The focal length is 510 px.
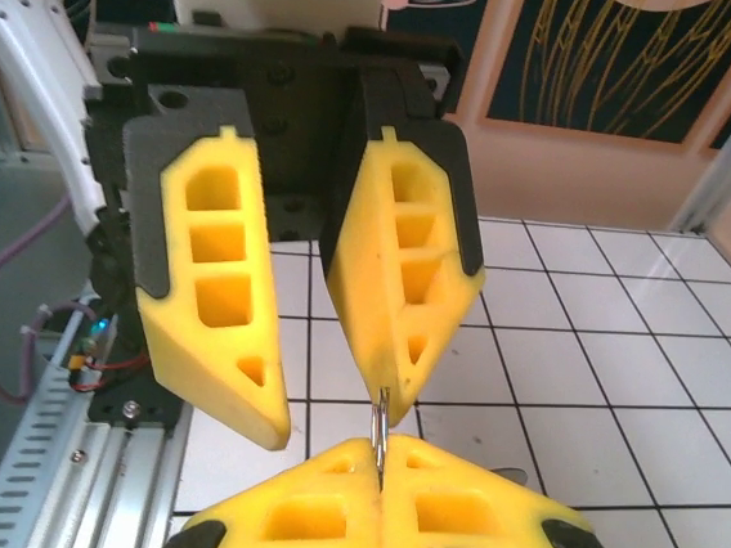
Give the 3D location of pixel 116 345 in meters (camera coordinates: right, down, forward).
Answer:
(-0.223, 0.064, 0.454)

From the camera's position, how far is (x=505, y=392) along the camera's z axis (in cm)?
49.6

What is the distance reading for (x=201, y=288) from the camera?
100mm

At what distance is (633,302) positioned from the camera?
0.63m

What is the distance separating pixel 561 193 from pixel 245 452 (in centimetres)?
60.7

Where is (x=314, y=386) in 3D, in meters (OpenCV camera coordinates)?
(-0.047, 0.104, 0.468)

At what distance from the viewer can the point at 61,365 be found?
446 millimetres

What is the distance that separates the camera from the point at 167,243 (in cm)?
9.9

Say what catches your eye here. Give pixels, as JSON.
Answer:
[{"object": "keyring", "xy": [379, 426]}]

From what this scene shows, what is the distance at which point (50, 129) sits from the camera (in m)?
0.36

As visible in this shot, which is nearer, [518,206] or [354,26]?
[354,26]

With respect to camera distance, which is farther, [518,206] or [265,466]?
[518,206]

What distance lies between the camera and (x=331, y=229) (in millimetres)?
156

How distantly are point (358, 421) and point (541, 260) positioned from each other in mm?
351

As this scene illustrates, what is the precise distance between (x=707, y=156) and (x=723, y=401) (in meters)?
0.42

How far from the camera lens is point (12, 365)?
0.44 metres

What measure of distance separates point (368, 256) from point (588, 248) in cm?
65.3

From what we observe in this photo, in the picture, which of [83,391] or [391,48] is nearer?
[391,48]
